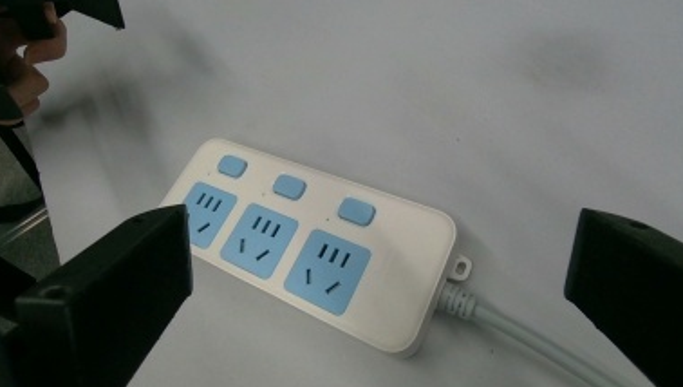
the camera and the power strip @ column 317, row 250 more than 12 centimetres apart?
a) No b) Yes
b) Yes
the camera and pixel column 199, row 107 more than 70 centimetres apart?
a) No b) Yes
a) No
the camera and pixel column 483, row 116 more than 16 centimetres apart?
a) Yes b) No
a) Yes
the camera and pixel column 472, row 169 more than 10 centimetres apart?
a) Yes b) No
a) Yes
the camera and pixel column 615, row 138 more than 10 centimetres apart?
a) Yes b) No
a) Yes
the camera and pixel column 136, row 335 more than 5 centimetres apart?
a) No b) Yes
b) Yes
